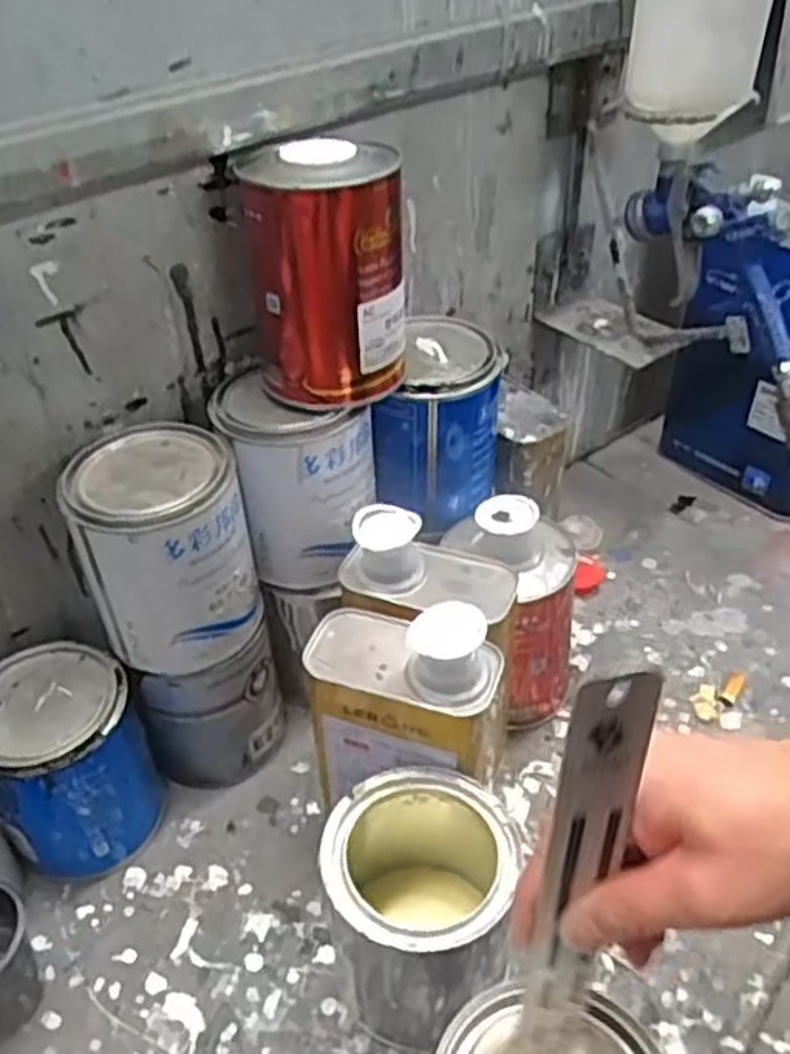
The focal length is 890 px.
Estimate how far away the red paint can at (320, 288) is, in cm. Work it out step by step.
Edges: (313, 137), (353, 406)
Physical size ~ 17.4 cm
Size in pixels = sqrt((353 - 313)**2 + (406 - 137)**2) = 272 px
Distance = focal length * physical size / size in pixels = 890 * 17.4 / 272 = 56.9 cm
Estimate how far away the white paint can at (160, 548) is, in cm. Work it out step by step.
Edges: (128, 429), (207, 669)
Physical size ~ 16.8 cm
Size in pixels = sqrt((207 - 128)**2 + (669 - 429)**2) = 253 px
Distance = focal length * physical size / size in pixels = 890 * 16.8 / 253 = 59.1 cm
